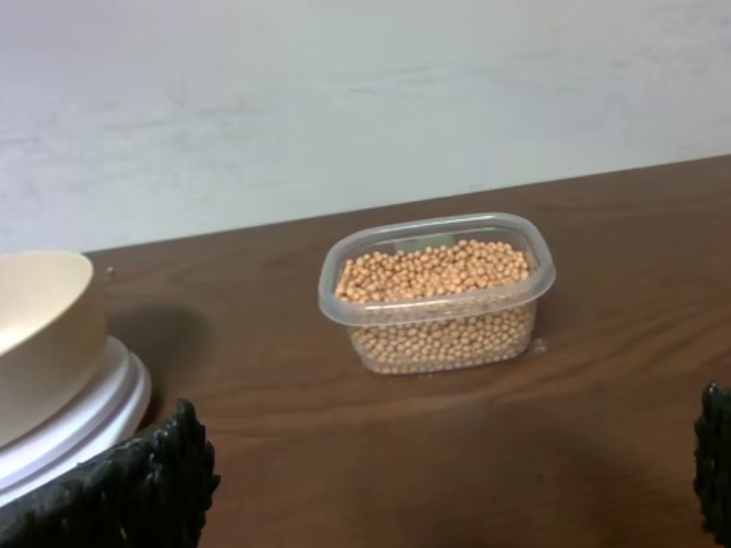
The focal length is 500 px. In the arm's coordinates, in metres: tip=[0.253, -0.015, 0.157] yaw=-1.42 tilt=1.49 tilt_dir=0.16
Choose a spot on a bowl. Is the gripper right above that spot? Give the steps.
Bowl: at (29, 312)
Spot straight below the gripper: below the picture
Gap right in the picture ≈ -0.321 m
Gap up in the picture ≈ 0.235 m
Picture right, in the arm's axes = (cos(yaw), sin(yaw)) = (cos(-1.42), sin(-1.42)) = (0.150, -0.989)
Picture up, in the arm's axes = (-sin(yaw), cos(yaw)) = (0.989, 0.150)
Move = gap right × picture right + gap up × picture up = -0.321 × (0.150, -0.989) + 0.235 × (0.989, 0.150) = (0.184, 0.353) m
Goal = tip + move = (0.253, -0.015) + (0.184, 0.353) = (0.437, 0.338) m
Distance to move = √(0.184² + 0.353²) = 0.398 m
Lined up (within 0.02 m)? 0.398 ≥ 0.02, so no
